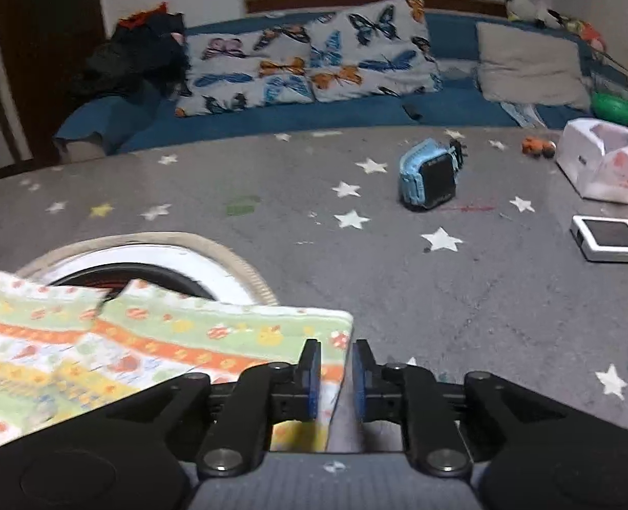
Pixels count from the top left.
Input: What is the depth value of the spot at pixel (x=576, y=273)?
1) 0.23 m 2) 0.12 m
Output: 1
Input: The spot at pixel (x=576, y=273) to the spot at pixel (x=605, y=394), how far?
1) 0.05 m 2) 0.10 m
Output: 2
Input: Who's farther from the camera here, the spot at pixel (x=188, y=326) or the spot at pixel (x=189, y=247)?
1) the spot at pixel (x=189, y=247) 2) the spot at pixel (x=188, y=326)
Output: 1
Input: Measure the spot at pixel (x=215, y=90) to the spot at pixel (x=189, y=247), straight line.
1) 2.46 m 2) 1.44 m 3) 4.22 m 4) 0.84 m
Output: 2
